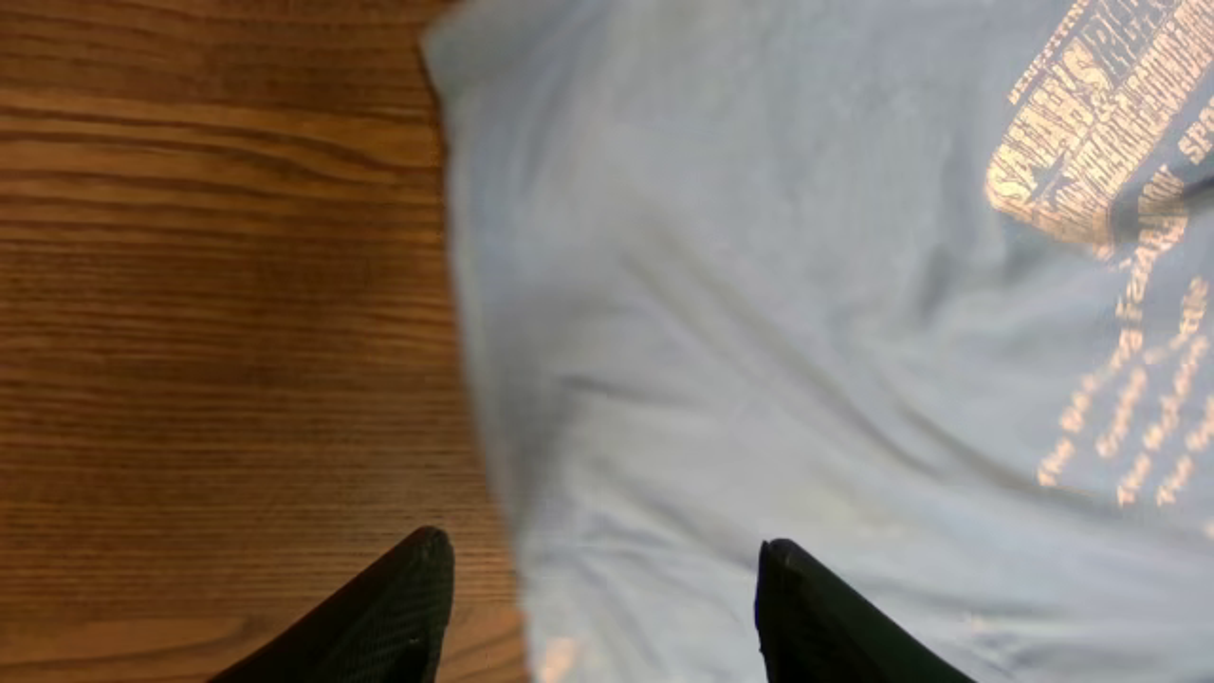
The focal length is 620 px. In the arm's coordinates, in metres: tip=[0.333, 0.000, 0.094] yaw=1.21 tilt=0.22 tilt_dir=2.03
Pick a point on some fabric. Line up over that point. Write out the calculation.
Fabric: pixel (831, 219)
Spot straight below the gripper: (557, 354)
Offset right in the image ≈ 0.086 m
Offset up in the image ≈ 0.042 m
Image right, in the arm's axes = (cos(yaw), sin(yaw)) = (cos(1.21), sin(1.21)) = (0.353, 0.936)
Image up, in the arm's axes = (-sin(yaw), cos(yaw)) = (-0.936, 0.353)
Move = offset right × image right + offset up × image up = 0.086 × (0.353, 0.936) + 0.042 × (-0.936, 0.353) = (-0.009, 0.095) m
New position = tip + move = (0.333, 0.000) + (-0.009, 0.095) = (0.324, 0.095) m
Distance to move = √((-0.009)² + 0.095²) = 0.095 m
Lined up before the move (within 0.02 m)? 0.095 ≥ 0.02, so no
